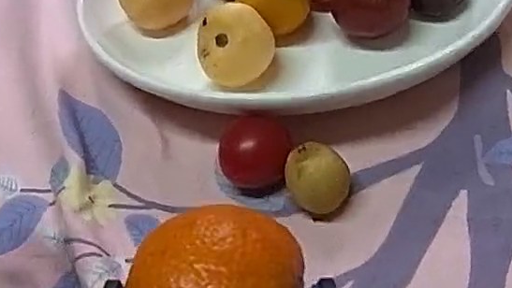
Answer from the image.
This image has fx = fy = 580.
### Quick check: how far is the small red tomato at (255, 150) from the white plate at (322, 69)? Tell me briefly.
approx 6.9 cm

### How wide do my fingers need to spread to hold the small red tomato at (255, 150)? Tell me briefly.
It measures about 2.9 cm.

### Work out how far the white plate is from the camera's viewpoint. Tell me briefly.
Approximately 27.8 cm.

